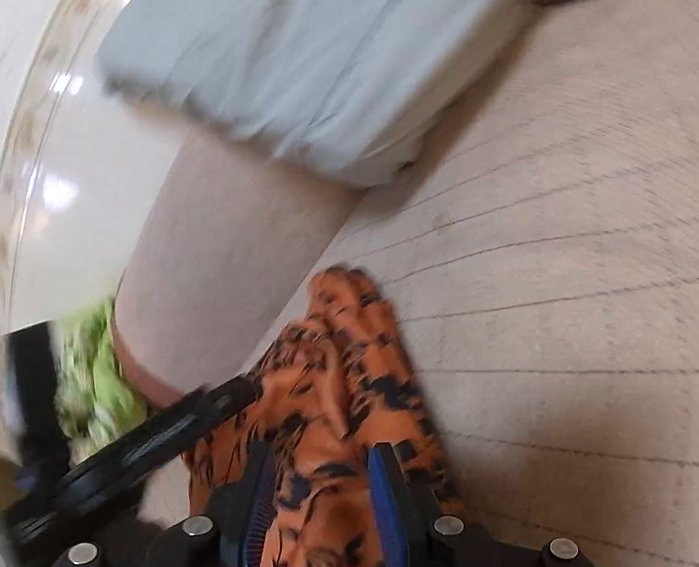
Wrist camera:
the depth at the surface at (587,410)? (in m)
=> 0.133 m.
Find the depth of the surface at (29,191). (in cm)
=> 60.3 cm.
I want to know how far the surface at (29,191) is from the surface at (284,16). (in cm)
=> 70.1 cm.
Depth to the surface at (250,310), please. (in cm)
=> 48.3 cm.
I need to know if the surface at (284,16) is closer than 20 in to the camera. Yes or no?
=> Yes.
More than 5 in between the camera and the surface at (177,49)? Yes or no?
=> Yes.
